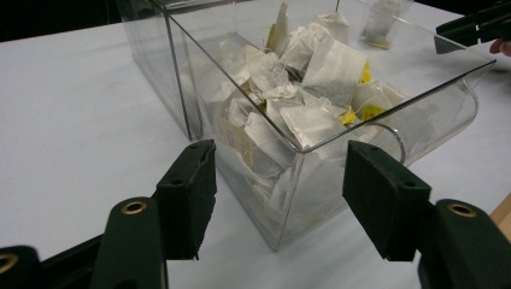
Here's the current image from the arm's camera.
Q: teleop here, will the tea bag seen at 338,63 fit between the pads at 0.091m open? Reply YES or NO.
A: YES.
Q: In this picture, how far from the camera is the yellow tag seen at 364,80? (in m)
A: Approximately 0.209m.
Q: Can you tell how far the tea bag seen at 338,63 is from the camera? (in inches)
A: About 7.7in from the camera.
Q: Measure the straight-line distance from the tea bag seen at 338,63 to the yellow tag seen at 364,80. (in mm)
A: It's about 30mm.
